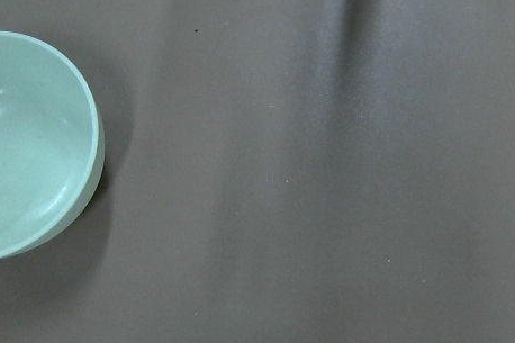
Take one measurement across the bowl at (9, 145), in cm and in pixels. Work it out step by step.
True span ≈ 12.7 cm
Edge pixels: (23, 34), (23, 252)
Apparent span = 252 − 34 = 218 px
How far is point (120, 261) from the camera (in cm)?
32.9
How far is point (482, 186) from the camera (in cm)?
33.5
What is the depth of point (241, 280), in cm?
32.5
